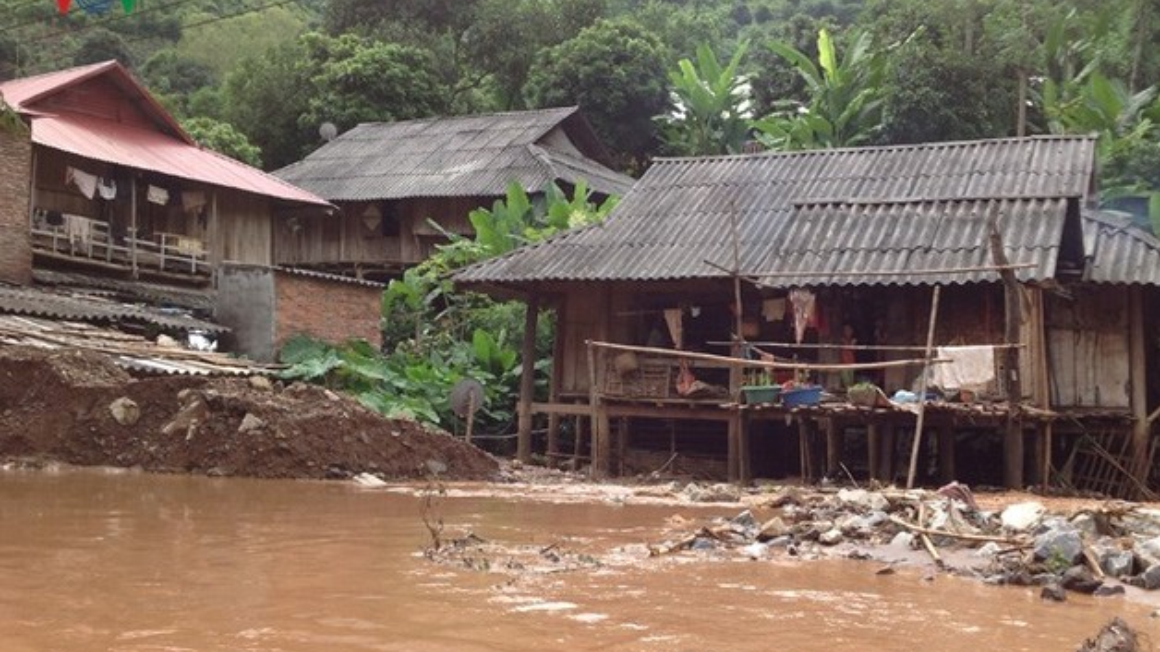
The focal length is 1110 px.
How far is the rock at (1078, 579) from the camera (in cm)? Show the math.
Endpoints: (1059, 581), (1102, 581)
Real size ~ 24.6 cm
Apparent size = 1102 - 1059 = 43 px
Depth = focal length * real size / apparent size = 1110 * 24.6 / 43 = 635.0 cm
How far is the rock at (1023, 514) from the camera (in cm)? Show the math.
Endpoints: (1000, 520), (1046, 511)
Real size ~ 35.8 cm
Apparent size = sqrt((1046 - 1000)**2 + (520 - 511)**2) = 47 px
Depth = focal length * real size / apparent size = 1110 * 35.8 / 47 = 845.5 cm
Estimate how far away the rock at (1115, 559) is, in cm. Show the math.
Endpoints: (1098, 559), (1135, 559)
Real size ~ 22.3 cm
Apparent size = 1135 - 1098 = 37 px
Depth = focal length * real size / apparent size = 1110 * 22.3 / 37 = 669.0 cm
